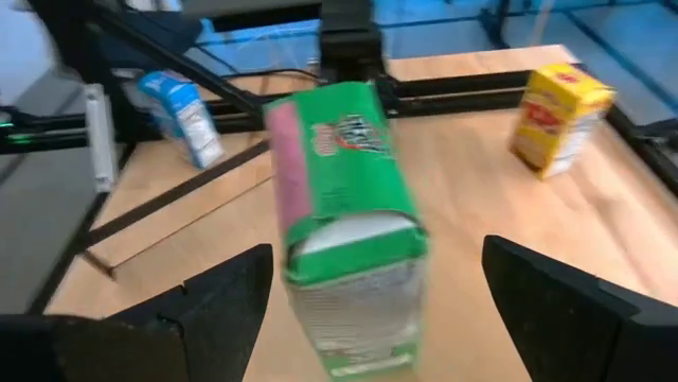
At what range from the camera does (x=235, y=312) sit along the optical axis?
0.259 ft

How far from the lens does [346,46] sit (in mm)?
455

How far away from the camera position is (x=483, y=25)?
2.621 meters

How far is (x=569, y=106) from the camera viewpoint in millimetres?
368

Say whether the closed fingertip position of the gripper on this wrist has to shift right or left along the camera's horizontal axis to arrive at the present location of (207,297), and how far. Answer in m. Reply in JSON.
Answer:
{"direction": "left", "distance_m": 0.038}

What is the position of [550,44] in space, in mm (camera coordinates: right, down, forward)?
(1454, -1043, 2421)

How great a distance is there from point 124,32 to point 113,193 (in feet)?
0.720

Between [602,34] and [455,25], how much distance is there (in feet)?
3.396

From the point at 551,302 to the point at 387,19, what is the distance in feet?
10.149

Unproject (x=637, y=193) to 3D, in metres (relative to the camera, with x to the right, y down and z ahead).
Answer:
(0.352, 0.003, 0.411)

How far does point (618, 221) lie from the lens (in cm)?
38.9

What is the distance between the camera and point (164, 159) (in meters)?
0.531

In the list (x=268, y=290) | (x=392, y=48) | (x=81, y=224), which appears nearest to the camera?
(x=268, y=290)

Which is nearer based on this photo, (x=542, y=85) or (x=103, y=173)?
(x=542, y=85)

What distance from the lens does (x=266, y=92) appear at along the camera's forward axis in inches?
24.84

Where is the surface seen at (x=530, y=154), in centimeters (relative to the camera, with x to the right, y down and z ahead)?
(24.0, -4.7, 44.4)

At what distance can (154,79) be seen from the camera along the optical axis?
443 mm

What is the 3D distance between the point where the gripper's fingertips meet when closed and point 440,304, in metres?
0.267

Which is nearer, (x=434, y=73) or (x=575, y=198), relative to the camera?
(x=575, y=198)

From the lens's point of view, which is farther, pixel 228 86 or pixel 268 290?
pixel 228 86

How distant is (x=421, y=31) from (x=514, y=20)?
74.6 cm

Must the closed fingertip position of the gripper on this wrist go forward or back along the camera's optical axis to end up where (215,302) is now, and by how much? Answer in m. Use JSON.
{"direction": "back", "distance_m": 0.039}

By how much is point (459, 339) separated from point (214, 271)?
0.301m

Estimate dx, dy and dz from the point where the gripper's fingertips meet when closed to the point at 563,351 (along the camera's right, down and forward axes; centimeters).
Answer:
(3.5, 1.5, -3.8)

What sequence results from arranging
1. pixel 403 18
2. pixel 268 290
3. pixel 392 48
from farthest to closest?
pixel 403 18
pixel 392 48
pixel 268 290

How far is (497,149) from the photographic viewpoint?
1.595 ft

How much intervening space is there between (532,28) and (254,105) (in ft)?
9.166
